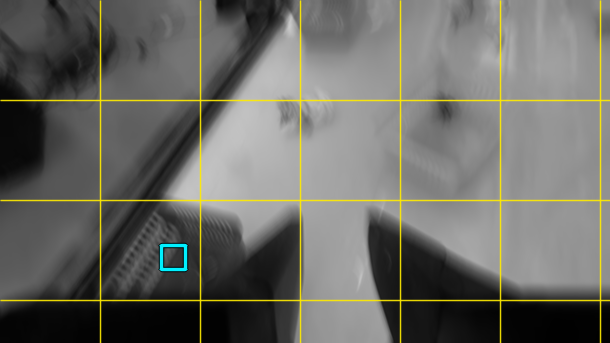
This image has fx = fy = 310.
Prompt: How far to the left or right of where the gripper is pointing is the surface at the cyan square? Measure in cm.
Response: Something like 16.7 cm to the left.

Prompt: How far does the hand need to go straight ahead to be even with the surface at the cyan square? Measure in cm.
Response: About 20.5 cm.

